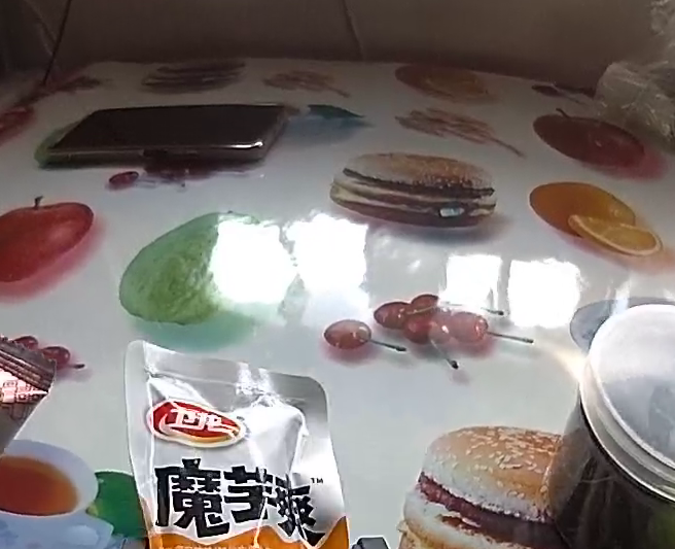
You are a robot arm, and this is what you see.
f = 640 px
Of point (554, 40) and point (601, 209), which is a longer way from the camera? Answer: Point (554, 40).
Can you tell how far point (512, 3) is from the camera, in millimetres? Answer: Approximately 518 mm.
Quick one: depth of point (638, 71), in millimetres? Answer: Approximately 426 mm.
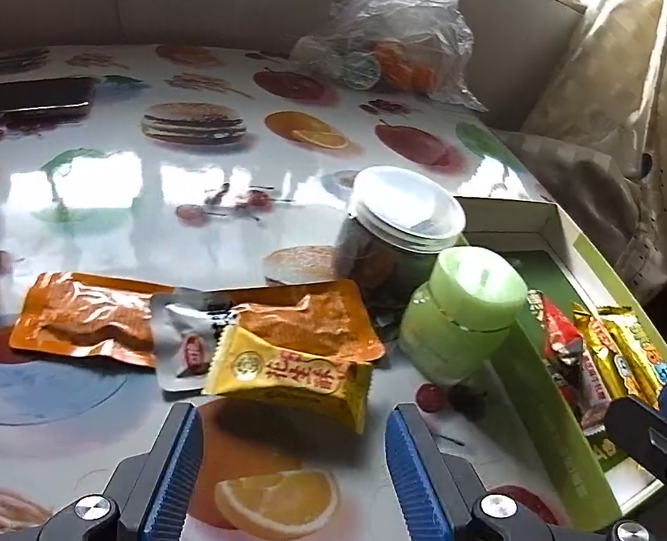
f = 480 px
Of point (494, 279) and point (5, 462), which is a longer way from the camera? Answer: Point (494, 279).
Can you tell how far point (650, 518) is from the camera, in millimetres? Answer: Approximately 220 mm.
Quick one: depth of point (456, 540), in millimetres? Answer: Approximately 71 mm.
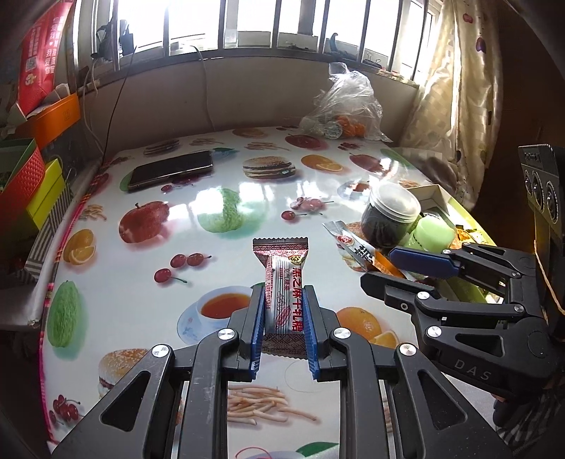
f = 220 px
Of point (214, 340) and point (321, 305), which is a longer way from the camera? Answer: Point (321, 305).
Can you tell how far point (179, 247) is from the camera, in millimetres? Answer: Approximately 236 mm.
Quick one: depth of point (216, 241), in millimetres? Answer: Approximately 247 mm.
